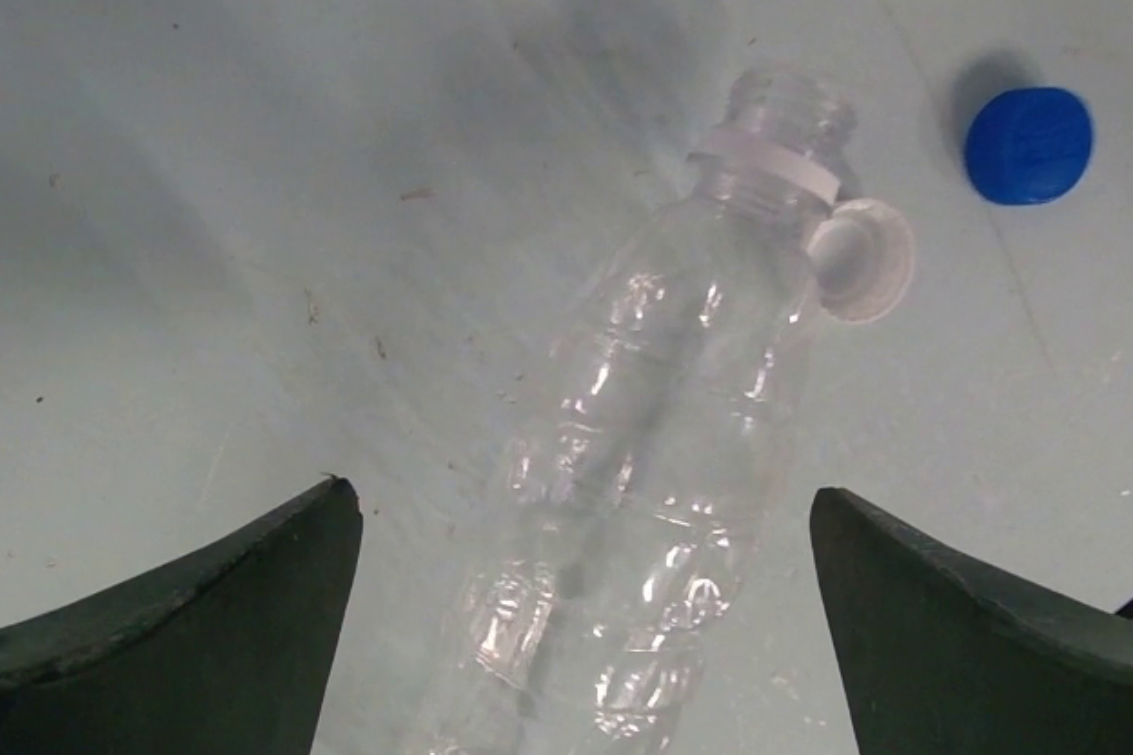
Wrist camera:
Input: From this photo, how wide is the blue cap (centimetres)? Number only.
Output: 3.2
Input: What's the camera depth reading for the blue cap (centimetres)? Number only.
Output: 19.8
